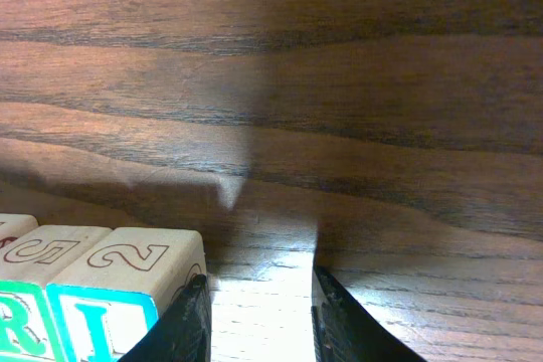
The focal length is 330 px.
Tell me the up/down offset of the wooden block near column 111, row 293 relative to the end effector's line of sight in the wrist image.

16mm up

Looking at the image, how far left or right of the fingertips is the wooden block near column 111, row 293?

32mm left

